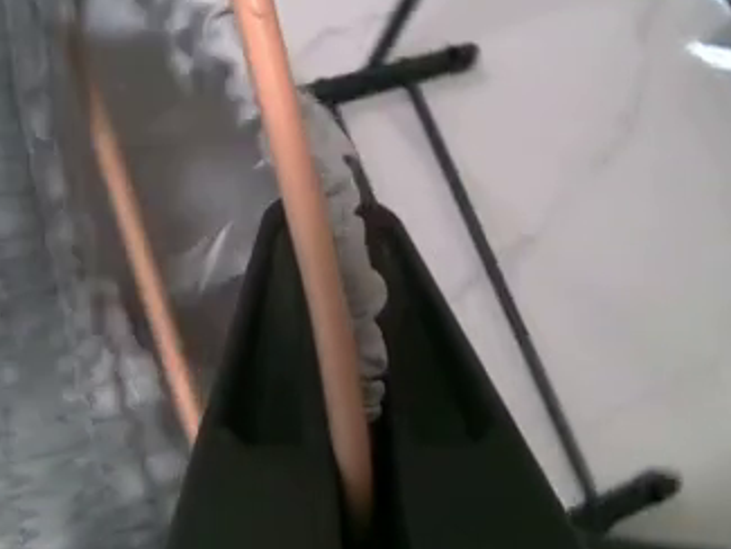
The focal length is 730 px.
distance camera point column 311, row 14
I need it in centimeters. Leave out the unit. 116.8
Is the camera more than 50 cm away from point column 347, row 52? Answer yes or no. yes
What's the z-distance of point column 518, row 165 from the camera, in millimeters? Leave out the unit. 1203
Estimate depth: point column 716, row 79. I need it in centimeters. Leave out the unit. 134.0
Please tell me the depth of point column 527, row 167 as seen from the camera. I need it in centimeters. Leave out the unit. 120.8
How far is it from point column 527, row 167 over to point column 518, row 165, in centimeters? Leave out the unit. 1.6
